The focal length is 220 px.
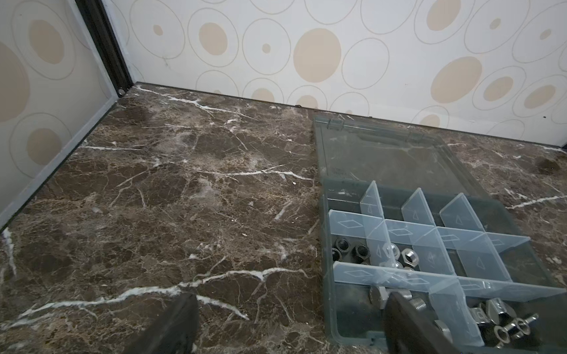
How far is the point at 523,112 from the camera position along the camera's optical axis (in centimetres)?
56.0

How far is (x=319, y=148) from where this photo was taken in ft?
1.447

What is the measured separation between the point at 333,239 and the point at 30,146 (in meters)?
0.494

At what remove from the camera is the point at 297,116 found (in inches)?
20.13

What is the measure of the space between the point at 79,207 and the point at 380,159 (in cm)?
50.2

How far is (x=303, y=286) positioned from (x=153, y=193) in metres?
0.251

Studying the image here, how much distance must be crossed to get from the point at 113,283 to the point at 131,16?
0.469 m

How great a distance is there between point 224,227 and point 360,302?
0.202 m

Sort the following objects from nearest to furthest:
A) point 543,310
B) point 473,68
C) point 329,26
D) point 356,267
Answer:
point 356,267 < point 543,310 < point 329,26 < point 473,68

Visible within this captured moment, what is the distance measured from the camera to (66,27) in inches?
16.04

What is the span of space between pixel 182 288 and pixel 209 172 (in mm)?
172

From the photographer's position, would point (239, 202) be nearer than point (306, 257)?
No

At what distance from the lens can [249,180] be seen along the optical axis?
37.7 centimetres

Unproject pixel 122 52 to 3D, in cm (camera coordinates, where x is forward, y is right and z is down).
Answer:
(50.2, -35.1, -25.6)

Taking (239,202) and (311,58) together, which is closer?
(239,202)

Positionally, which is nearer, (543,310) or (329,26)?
(543,310)

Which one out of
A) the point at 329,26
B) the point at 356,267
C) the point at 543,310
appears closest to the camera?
the point at 356,267

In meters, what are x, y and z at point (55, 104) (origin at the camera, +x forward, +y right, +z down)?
(0.398, -0.394, -0.118)

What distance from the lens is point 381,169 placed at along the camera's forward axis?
0.434 m

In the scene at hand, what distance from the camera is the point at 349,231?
1.047 ft

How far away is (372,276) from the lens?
0.849ft

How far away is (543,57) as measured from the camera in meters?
0.471

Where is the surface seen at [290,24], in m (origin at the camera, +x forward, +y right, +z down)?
(0.452, 0.015, -0.287)
